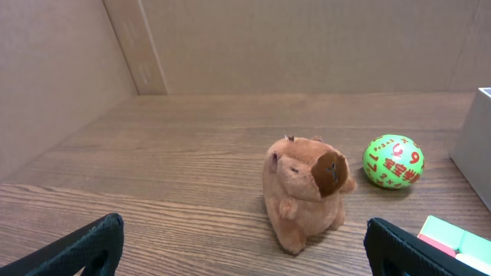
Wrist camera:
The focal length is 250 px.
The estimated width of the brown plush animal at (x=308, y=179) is 8.8 cm.
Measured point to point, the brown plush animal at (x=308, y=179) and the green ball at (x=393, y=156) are 13.2 cm apart.
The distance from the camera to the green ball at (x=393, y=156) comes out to 27.8 cm.
